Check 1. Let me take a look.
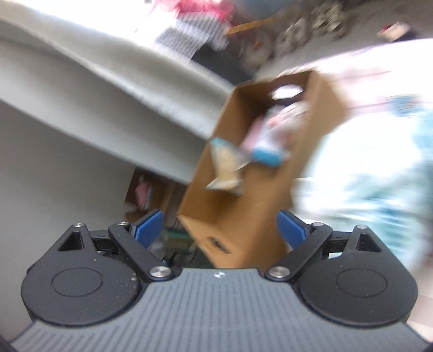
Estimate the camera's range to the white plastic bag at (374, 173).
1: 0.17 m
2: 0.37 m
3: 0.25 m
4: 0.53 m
1: 0.17 m
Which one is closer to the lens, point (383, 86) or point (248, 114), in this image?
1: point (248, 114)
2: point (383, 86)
2: point (383, 86)
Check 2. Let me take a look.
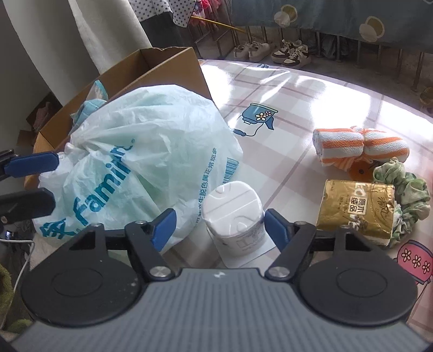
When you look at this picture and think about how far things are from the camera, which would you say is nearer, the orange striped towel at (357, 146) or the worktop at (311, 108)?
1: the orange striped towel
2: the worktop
1: the orange striped towel
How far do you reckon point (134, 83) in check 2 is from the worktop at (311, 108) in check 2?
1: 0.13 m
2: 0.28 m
2: 0.28 m
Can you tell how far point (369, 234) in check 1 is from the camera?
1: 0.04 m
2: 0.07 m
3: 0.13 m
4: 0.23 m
2: 0.07 m
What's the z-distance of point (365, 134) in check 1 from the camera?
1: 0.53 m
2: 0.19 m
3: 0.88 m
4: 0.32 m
2: 0.19 m
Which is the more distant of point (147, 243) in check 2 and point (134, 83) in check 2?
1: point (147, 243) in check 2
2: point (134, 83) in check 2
2: point (134, 83) in check 2
